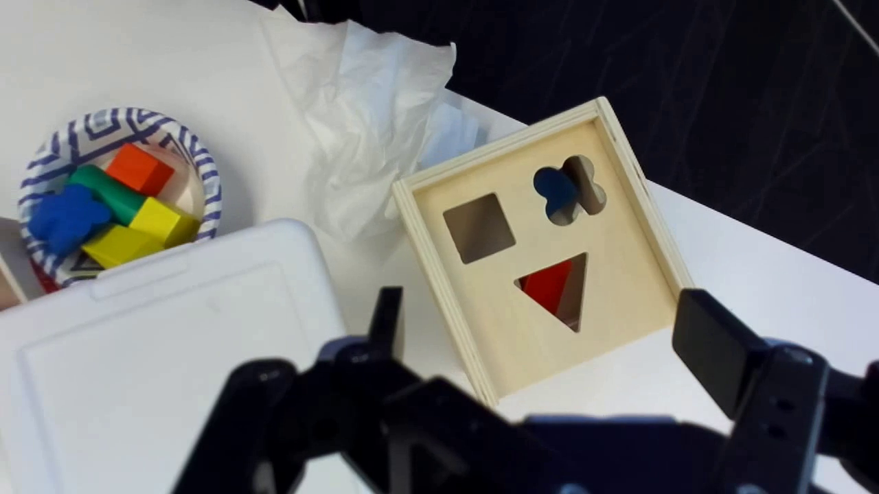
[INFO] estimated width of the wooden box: 0.14 meters
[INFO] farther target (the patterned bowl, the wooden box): The patterned bowl
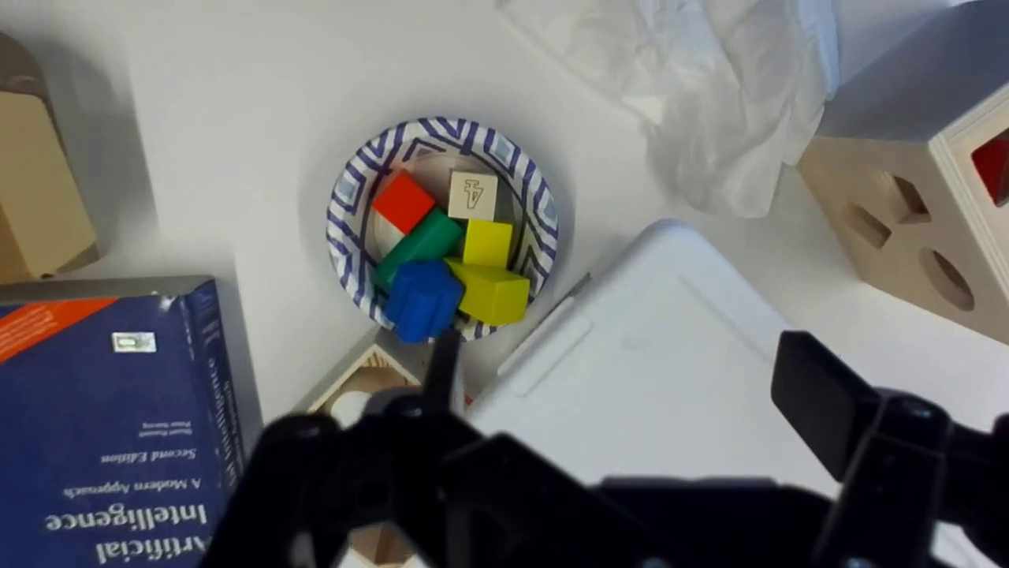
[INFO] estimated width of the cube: 0.03 meters
